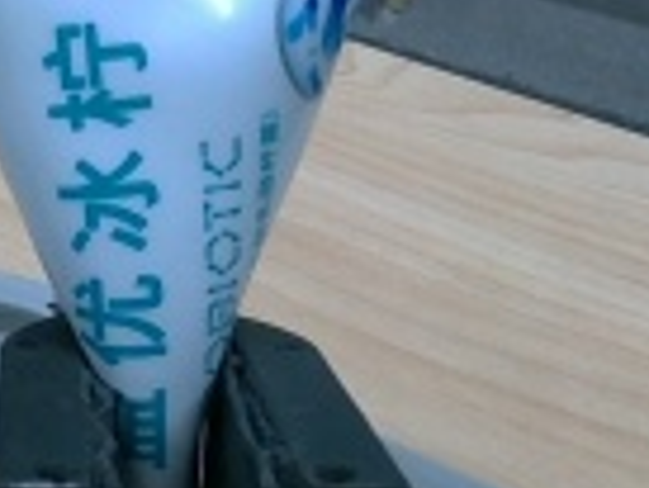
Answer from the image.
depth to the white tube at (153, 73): 7.8 cm
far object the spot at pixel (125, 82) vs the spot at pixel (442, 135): the spot at pixel (442, 135)
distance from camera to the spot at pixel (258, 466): 8.2 cm
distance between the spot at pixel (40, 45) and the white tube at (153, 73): 0.9 cm
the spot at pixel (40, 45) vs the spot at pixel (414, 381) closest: the spot at pixel (40, 45)
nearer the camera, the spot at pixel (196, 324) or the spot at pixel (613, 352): the spot at pixel (196, 324)
